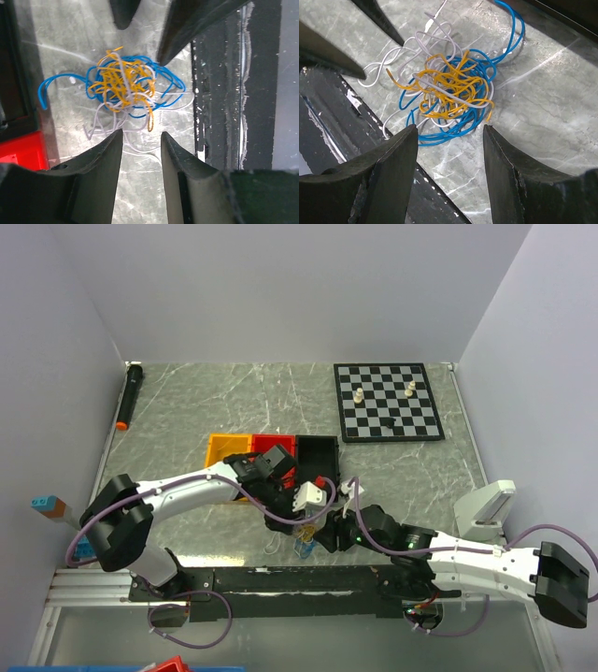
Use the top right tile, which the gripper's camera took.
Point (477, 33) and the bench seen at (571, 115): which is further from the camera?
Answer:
Point (477, 33).
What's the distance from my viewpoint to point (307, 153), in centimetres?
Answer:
30.9 centimetres.
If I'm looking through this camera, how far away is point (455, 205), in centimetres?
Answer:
20.5 centimetres.
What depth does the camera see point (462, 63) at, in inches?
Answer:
7.6 inches.
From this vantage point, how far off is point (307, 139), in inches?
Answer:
12.2 inches.
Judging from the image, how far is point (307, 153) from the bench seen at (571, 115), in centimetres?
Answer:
31.5 centimetres.
